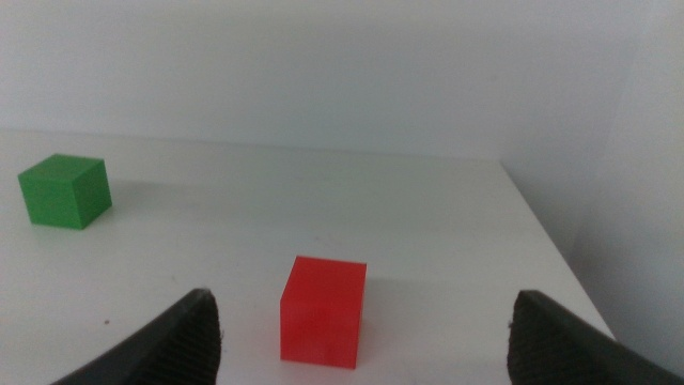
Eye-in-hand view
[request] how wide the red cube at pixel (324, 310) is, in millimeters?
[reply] 50
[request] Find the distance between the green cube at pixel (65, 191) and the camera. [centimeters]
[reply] 43
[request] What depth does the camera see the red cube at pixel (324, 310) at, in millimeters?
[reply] 299
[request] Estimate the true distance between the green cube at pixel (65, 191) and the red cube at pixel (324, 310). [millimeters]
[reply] 277
